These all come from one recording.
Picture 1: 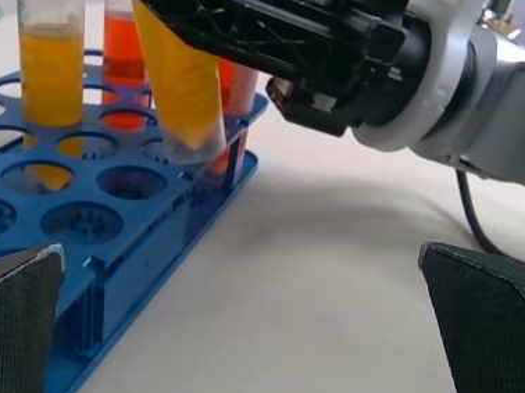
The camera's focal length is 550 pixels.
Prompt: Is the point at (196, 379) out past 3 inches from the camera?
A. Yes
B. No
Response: A

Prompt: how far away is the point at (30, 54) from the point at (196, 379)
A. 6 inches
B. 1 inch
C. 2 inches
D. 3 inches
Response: A

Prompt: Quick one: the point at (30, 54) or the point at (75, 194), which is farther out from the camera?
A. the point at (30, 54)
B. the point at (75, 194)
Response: A

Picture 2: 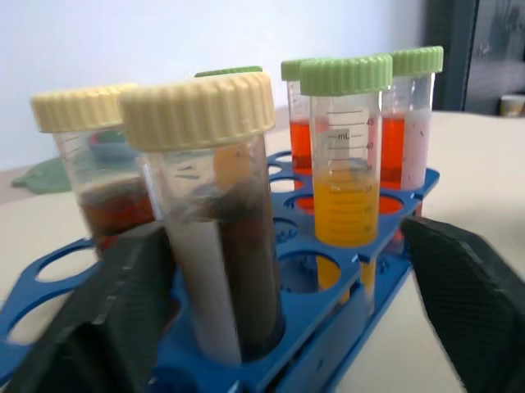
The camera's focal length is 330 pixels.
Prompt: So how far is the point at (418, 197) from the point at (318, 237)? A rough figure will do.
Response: 3 inches

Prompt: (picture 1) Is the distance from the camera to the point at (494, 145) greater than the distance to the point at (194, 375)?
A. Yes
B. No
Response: A

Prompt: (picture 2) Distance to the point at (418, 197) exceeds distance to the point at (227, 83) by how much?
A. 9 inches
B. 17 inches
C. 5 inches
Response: C

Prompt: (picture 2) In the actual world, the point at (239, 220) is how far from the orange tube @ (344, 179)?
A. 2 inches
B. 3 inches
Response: B

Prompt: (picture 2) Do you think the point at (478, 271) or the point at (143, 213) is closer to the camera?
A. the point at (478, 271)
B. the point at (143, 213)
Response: A

